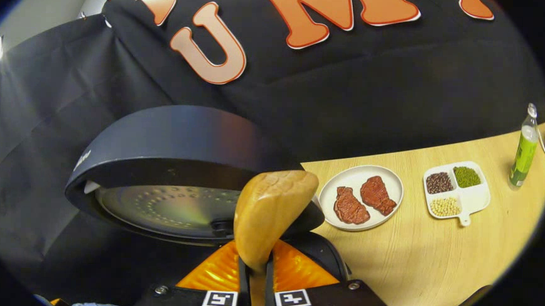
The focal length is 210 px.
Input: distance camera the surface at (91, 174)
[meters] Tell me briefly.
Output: Somewhere near 0.070 m.
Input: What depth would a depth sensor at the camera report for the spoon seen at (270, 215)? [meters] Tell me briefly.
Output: 0.086 m, roughly.
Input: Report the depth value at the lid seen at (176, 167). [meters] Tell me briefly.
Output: The depth is 0.074 m.
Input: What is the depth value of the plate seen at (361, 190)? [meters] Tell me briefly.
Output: Estimated at 0.452 m.
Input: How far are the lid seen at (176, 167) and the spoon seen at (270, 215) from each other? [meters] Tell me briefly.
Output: Around 0.046 m.
